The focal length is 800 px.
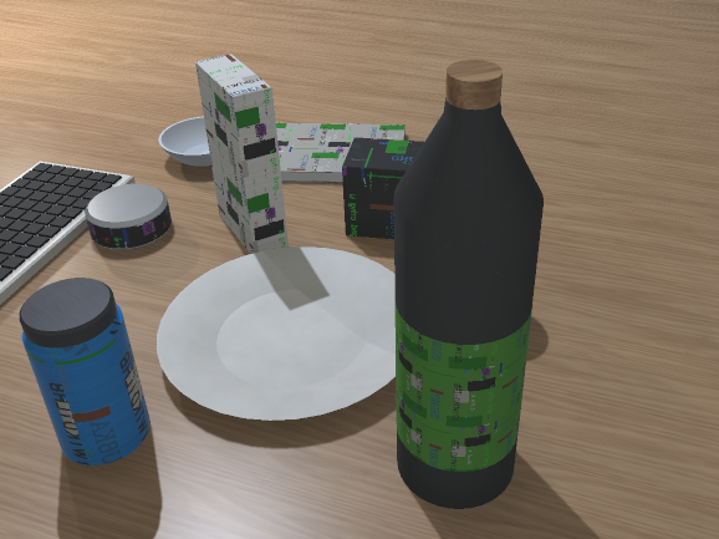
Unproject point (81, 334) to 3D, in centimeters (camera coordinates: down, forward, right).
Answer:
(4.3, 54.6, -18.5)

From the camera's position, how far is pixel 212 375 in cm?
68.0

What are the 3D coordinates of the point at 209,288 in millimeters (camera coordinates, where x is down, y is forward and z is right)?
(17, 767, -141)

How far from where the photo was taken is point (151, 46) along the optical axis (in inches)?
51.93

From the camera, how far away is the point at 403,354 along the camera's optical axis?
1.704 ft

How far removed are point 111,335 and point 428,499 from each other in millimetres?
251

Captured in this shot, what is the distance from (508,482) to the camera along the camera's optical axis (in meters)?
0.586

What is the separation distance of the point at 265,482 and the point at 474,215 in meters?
0.282

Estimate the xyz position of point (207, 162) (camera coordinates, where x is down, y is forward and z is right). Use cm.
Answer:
(-12.8, 96.6, -18.2)

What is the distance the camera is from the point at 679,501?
571 millimetres

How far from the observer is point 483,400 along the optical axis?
51.1 centimetres

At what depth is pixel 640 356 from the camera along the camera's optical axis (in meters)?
0.691

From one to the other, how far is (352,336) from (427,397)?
0.208 metres

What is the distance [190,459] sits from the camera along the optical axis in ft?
2.036

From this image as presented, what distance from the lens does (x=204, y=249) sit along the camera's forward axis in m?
0.845

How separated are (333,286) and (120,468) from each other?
0.846 ft
